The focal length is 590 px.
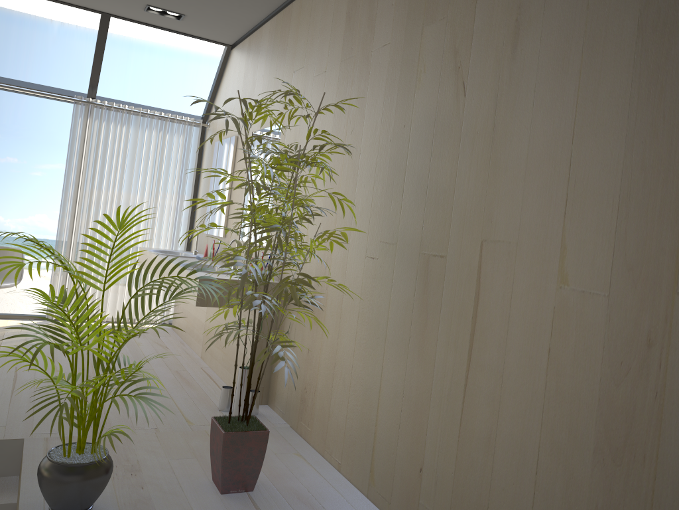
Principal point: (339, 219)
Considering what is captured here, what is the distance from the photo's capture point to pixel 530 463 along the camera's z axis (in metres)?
1.79

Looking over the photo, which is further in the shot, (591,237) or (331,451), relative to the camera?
(331,451)

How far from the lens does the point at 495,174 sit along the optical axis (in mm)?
2080

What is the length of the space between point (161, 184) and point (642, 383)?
16.6ft

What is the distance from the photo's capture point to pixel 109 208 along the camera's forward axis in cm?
561

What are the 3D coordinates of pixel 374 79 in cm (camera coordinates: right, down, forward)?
(18, -71, 295)

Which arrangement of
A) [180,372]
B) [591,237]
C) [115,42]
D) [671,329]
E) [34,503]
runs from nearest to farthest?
[671,329], [591,237], [34,503], [180,372], [115,42]

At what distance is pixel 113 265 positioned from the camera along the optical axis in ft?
7.04

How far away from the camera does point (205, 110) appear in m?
5.97

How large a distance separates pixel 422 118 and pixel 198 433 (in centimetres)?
198

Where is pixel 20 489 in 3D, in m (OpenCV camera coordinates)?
(-1.23, 1.04, 2.27)

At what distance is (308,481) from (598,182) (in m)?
1.84

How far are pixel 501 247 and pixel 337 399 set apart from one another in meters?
1.33

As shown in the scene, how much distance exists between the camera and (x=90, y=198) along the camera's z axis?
217 inches

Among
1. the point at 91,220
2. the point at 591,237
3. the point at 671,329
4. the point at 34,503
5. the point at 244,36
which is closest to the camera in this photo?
the point at 671,329

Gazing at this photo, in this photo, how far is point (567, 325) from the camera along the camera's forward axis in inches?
68.0

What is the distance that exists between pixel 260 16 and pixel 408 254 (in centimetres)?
291

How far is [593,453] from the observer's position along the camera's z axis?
5.24ft

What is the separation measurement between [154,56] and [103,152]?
10823 millimetres

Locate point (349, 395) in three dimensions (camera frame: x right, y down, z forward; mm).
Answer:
(46, 841, 2815)

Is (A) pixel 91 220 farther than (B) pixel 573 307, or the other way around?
(A) pixel 91 220

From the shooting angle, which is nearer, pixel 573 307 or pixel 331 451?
pixel 573 307

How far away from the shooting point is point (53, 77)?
575 inches
